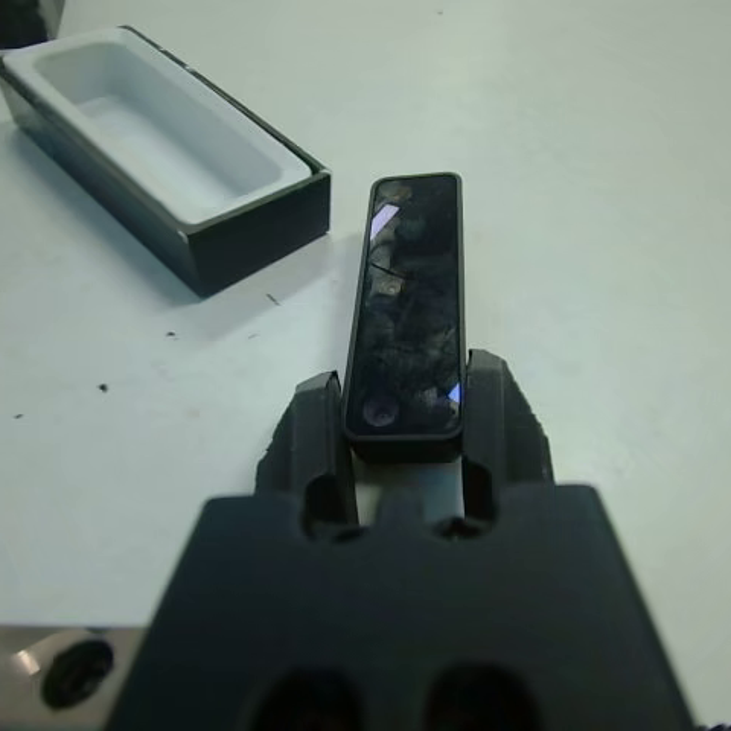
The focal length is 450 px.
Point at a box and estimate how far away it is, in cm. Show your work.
Position in the image: (159, 145)
Opposite edges: (103, 206), (216, 85)
Apparent size = sqrt((216 - 103)^2 + (206 - 85)^2) = 166 px
Physical size ≈ 5.1 cm
Distance from the camera = focal length * physical size / apparent size = 450 * 5.1 / 166 = 13.8 cm
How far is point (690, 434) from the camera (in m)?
0.129
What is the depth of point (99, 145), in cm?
11.7
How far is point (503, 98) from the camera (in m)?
0.216
